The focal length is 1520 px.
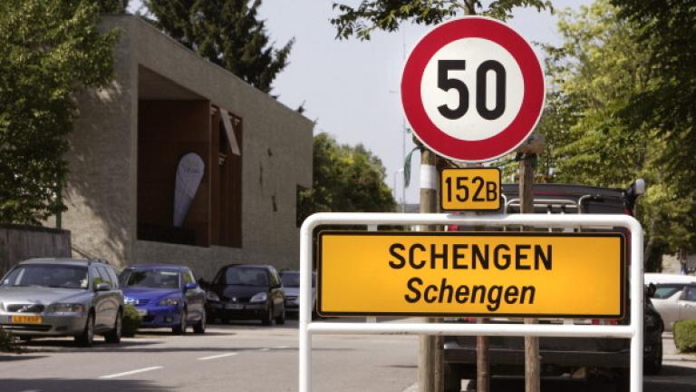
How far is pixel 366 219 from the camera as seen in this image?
6934 mm

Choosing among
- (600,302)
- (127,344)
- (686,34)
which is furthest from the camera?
(127,344)

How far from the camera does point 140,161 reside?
182 ft

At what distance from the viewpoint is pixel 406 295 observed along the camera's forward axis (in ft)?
22.4

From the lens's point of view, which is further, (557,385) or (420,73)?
(557,385)

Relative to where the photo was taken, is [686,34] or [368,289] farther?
[686,34]

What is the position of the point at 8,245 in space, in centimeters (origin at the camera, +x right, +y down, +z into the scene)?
(-769, 112, 3438)

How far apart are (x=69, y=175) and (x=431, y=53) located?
38.2 m

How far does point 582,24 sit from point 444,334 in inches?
1788

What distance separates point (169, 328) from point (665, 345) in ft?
36.1

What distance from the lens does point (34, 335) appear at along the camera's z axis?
82.6 feet

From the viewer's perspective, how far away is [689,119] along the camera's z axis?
18.2 metres

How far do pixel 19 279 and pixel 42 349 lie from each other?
2.12 m

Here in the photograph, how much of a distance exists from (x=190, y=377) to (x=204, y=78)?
3746 centimetres

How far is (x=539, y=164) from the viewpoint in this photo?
42.5 m

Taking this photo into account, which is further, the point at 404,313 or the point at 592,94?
the point at 592,94

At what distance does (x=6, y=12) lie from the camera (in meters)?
38.7

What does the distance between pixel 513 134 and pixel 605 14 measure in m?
44.7

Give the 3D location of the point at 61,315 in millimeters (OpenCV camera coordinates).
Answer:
(-4700, 1953, 24875)

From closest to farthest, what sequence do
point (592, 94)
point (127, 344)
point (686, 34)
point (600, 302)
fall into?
point (600, 302)
point (686, 34)
point (127, 344)
point (592, 94)

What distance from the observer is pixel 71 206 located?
4478 cm

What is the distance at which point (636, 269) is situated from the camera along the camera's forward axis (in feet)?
22.3

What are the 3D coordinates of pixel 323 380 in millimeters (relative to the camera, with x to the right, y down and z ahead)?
(-291, 2236, 18406)
